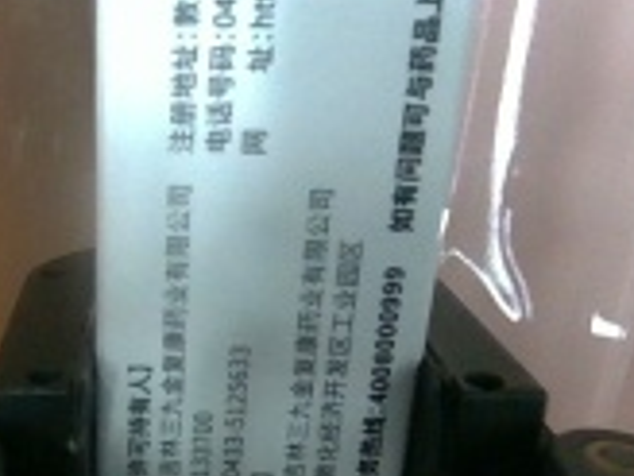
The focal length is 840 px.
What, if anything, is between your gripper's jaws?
A white item printed with Chinese text is between my gripper's jaws.
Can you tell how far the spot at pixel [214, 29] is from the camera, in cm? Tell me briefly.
Roughly 6.6 cm.
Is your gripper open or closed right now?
My gripper is partly open, with its jaws on either side of an item.
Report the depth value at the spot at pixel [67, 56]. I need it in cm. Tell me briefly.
Roughly 15.6 cm.
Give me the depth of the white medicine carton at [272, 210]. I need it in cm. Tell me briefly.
Its depth is about 7.2 cm.
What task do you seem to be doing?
Handling a packaged item
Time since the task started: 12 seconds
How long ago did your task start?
12 seconds ago
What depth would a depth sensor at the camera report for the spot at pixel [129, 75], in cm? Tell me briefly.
It's 6.6 cm away.
